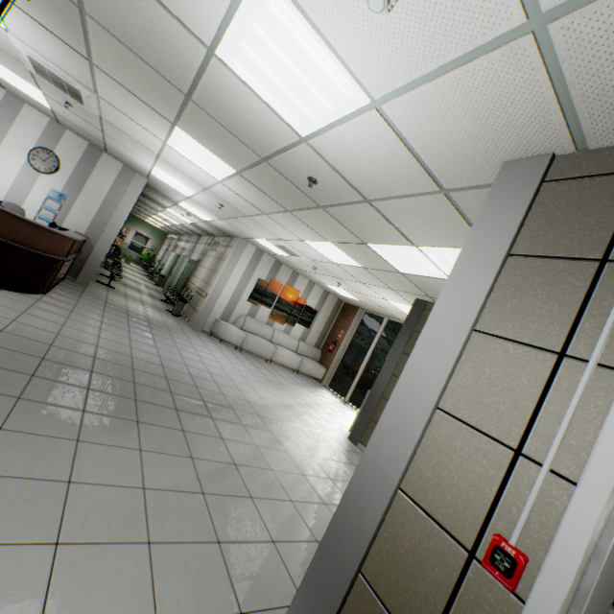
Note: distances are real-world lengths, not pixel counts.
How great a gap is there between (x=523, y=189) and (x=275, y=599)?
307 centimetres

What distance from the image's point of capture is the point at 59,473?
7.01ft

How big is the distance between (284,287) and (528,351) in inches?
383

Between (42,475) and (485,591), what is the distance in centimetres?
264

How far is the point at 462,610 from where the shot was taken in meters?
1.32

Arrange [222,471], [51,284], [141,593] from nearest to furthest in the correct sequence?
1. [141,593]
2. [222,471]
3. [51,284]

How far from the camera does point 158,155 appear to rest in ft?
19.1

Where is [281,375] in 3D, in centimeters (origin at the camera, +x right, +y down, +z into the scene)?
(-78, 211, 945)

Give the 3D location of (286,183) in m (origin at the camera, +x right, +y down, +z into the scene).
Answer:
(-0.28, -1.68, 4.17)

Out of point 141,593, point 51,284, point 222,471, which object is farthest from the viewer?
point 51,284

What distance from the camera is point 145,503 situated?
88.5 inches

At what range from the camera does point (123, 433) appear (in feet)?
9.55

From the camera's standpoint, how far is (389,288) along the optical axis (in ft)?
22.8

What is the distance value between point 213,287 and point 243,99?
7544 mm

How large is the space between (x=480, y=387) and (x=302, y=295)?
10025mm

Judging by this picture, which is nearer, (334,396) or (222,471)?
(222,471)

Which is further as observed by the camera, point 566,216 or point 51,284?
point 51,284

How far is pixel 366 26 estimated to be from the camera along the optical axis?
5.49ft

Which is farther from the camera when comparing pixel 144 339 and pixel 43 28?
pixel 144 339

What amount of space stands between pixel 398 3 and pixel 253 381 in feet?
22.0

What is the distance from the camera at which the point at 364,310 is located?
38.0 ft

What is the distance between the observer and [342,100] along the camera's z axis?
7.43ft

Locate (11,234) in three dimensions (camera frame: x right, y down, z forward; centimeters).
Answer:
(-459, -112, 476)
